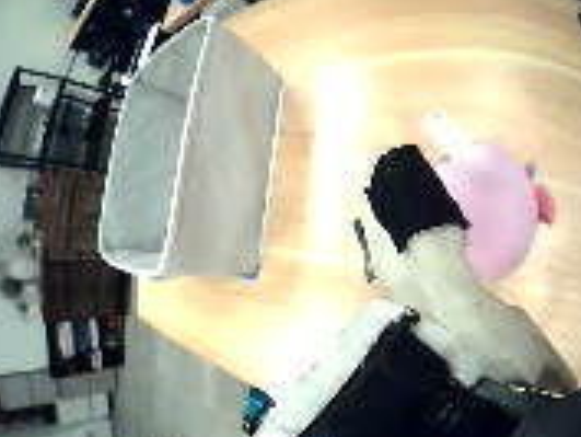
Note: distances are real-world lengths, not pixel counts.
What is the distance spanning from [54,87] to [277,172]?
2830 millimetres

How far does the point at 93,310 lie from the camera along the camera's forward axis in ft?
5.44

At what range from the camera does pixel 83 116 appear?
1863 mm

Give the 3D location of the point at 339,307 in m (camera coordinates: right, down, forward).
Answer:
(0.061, 0.102, 0.282)

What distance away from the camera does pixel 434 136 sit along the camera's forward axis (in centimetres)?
20.1

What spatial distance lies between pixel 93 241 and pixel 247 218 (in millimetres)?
2105

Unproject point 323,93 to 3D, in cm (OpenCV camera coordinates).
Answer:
(5.2, -17.7, 34.5)

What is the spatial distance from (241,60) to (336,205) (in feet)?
0.73

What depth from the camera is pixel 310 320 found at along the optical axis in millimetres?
296

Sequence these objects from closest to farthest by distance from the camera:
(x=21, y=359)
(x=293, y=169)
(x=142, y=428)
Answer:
(x=293, y=169) → (x=21, y=359) → (x=142, y=428)

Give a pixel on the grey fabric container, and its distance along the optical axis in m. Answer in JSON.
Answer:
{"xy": [192, 152], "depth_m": 0.242}

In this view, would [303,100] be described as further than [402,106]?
Yes

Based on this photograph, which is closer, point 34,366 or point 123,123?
point 123,123

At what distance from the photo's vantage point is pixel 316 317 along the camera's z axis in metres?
0.29

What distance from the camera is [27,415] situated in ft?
3.38

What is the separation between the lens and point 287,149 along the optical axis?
1.184 ft

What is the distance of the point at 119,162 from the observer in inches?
14.23

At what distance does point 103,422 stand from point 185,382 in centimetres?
201.2
